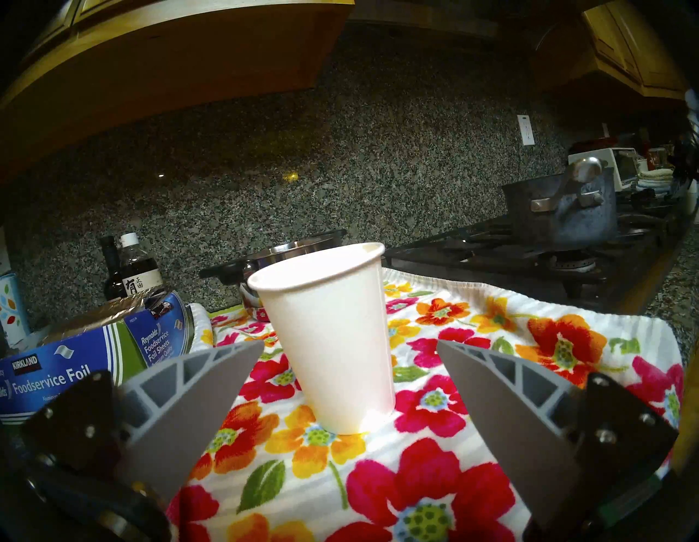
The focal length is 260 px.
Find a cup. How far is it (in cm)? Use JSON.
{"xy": [323, 302], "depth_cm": 12.9}
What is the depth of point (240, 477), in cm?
13.9
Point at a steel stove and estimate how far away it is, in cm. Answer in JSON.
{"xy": [593, 277], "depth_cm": 22.6}
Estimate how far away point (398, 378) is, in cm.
20.6
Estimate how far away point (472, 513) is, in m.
0.093
